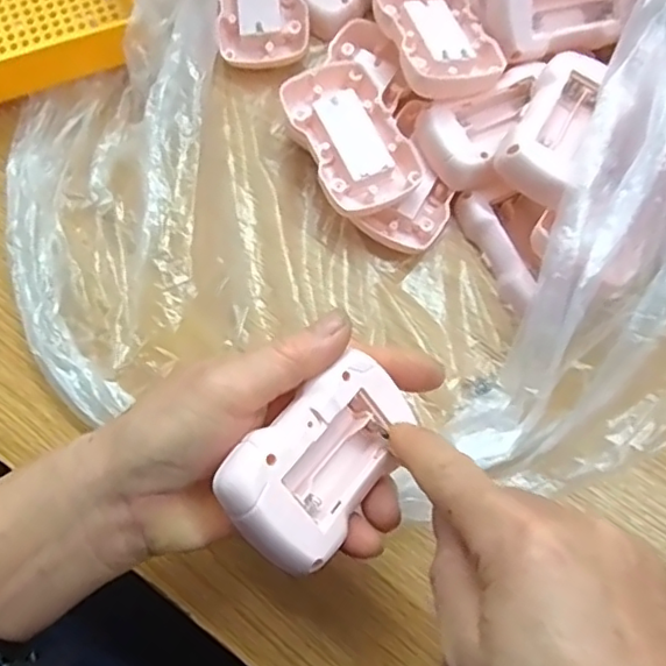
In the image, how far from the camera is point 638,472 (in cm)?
35.0

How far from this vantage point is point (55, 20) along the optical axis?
1.319 feet

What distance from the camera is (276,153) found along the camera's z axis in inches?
15.29

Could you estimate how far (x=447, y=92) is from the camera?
36.8 cm

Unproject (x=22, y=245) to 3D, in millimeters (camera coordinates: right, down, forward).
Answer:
(-165, -46, 340)

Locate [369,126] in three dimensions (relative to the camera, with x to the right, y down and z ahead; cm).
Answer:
(2.0, -11.5, 37.2)

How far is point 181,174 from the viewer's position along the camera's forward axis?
32.4cm

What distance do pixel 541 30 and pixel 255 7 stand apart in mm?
168

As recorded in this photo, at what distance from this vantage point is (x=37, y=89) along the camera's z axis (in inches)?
15.14

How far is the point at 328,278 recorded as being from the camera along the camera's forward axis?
0.370 m

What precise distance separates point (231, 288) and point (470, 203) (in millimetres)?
144

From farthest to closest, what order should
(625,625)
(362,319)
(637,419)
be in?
(362,319)
(637,419)
(625,625)

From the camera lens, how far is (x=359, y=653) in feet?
1.010

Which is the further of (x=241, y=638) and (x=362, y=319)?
(x=362, y=319)

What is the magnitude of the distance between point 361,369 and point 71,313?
16.9cm

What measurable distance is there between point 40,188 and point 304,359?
20.3cm

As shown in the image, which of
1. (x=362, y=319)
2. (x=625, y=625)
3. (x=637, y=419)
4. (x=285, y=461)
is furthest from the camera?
(x=362, y=319)

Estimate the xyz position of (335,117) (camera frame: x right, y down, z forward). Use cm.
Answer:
(0.1, -12.0, 37.2)

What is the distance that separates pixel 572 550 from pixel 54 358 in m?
0.258

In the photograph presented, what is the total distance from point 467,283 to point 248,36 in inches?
7.83

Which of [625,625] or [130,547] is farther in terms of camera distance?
[130,547]

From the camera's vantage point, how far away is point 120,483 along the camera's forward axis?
0.240 metres

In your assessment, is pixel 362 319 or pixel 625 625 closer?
pixel 625 625
